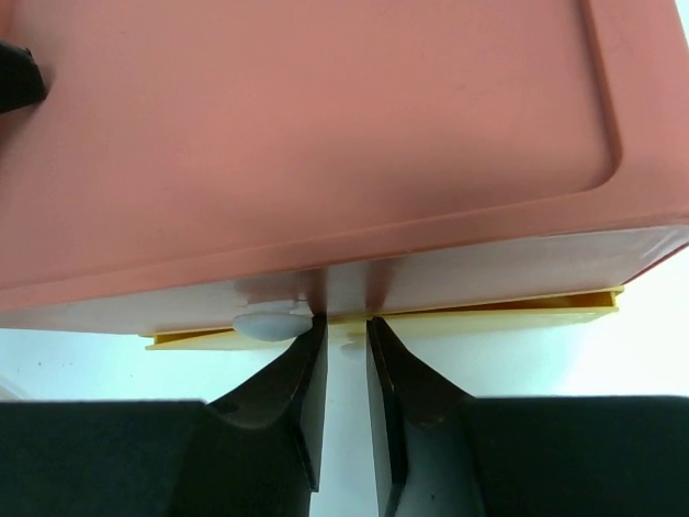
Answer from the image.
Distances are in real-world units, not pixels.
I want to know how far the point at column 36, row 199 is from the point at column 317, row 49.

8 cm

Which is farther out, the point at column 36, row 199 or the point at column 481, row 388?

the point at column 481, row 388

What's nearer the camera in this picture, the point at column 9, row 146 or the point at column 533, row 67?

the point at column 533, row 67

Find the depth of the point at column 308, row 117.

9 cm

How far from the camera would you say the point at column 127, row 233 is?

10 cm

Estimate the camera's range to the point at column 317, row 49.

9 cm

